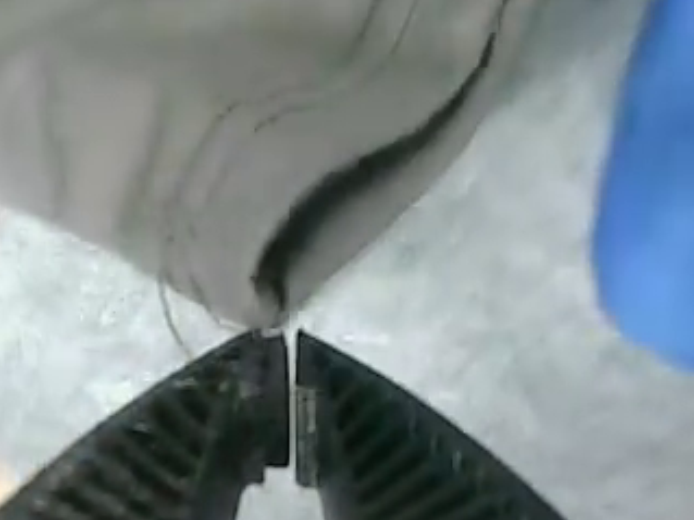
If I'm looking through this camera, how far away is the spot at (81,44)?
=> Approx. 17.9 cm.
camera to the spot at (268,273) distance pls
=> Approx. 18.8 cm.
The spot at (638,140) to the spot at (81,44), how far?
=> Approx. 10.0 cm.
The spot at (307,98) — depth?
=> Approx. 17.5 cm.
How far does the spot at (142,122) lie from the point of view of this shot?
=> Approx. 18.2 cm.
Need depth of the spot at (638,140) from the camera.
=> Approx. 16.1 cm.
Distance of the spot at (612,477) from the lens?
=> Approx. 22.7 cm.
